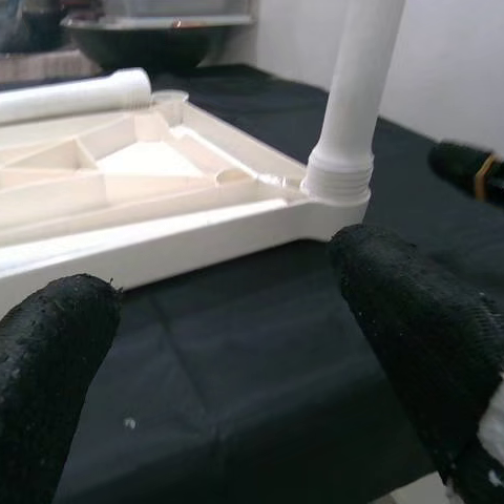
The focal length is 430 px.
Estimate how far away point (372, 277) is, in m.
0.08
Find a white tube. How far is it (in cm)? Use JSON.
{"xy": [124, 89], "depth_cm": 47.0}
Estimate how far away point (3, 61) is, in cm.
91.1
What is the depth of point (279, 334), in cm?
23.0
